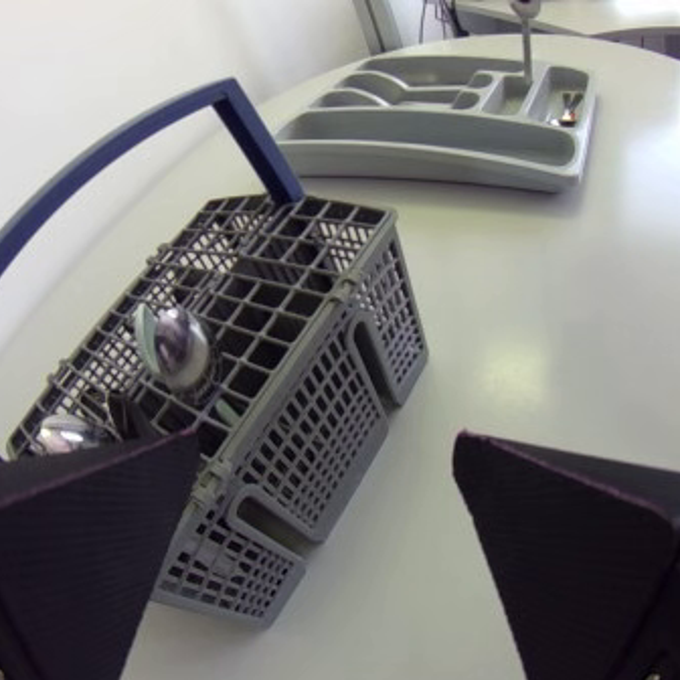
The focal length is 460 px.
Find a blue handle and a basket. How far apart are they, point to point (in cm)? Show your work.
Blue handle: at (219, 94), depth ~ 19.5 cm
Basket: at (284, 270), depth ~ 22.6 cm
Difference in the image plane ~ 8.8 cm
Depth difference = 22.6 - 19.5 = 3.1 cm
Total distance = sqrt(difference in the image plane**2 + depth difference**2) = sqrt(8.8**2 + 3.1**2) = 9.3 cm
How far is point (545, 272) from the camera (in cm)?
32.1
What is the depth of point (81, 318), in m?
0.511
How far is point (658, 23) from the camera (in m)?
0.630
